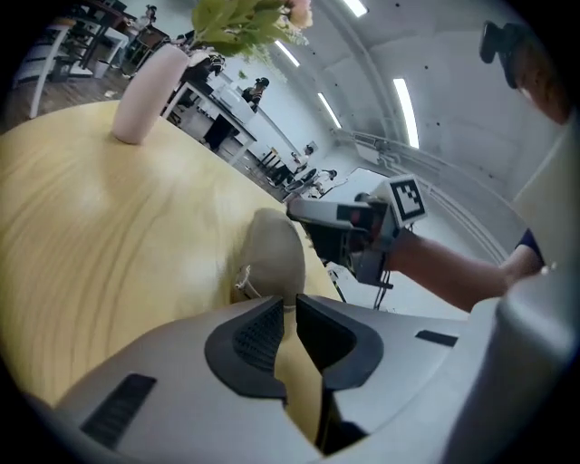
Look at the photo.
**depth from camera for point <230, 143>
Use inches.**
147.0

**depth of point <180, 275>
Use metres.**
0.089

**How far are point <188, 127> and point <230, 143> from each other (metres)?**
1.832

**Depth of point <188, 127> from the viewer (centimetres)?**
202.4

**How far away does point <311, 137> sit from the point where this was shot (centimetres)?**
490.9

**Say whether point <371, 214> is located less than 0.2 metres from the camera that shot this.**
Yep

